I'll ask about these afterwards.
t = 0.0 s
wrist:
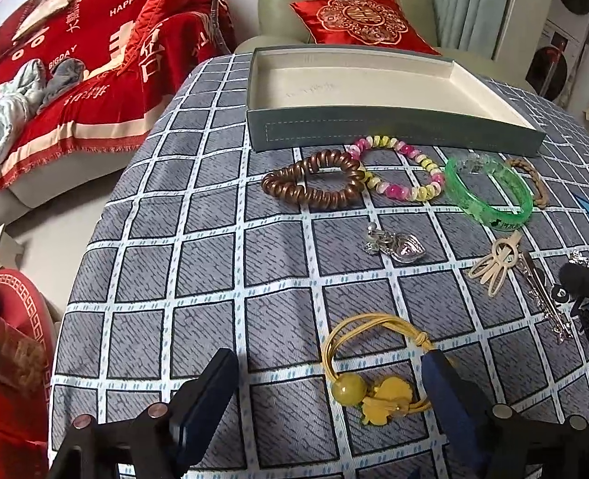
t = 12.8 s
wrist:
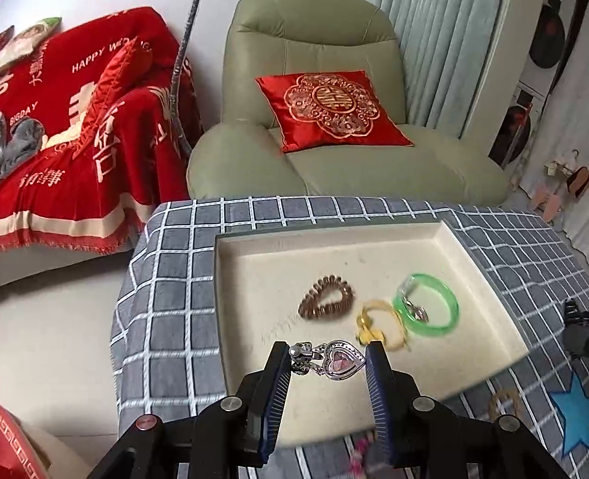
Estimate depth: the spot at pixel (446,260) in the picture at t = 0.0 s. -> 14.3 centimetres or so.
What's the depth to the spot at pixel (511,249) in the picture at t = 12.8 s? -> Its depth is about 36.8 centimetres.
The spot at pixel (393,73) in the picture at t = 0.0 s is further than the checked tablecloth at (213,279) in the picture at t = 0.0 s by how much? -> Looks like 18.6 centimetres.
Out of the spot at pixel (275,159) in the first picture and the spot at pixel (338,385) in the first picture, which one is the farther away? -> Looks like the spot at pixel (275,159) in the first picture.
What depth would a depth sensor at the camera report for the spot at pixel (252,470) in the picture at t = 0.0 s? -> 8.7 centimetres from the camera.
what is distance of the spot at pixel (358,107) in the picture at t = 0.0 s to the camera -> Maybe 18.6 centimetres.
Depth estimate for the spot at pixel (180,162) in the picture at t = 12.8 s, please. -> That's 70.8 centimetres.
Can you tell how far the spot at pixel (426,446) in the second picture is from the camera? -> Around 5.1 centimetres.
